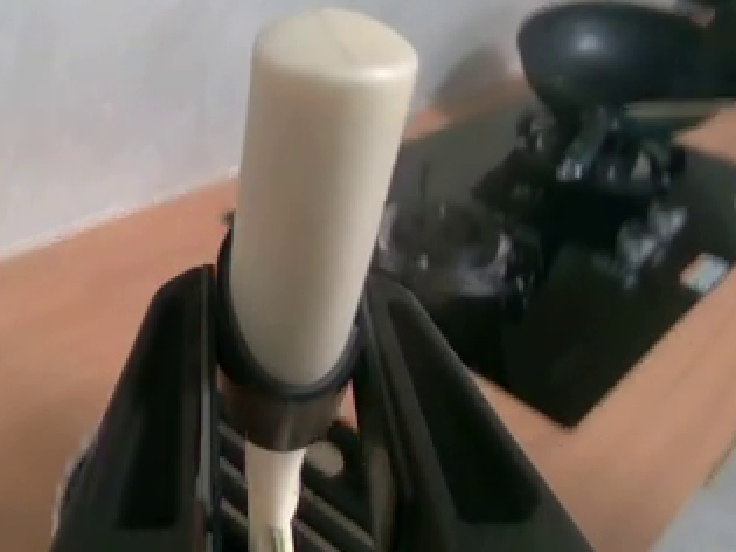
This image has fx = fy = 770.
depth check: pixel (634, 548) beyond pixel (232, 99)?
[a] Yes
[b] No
b
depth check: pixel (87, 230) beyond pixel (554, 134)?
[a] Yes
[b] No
b
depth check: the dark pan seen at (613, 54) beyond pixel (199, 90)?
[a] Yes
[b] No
a
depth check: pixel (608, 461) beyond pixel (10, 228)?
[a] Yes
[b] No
b
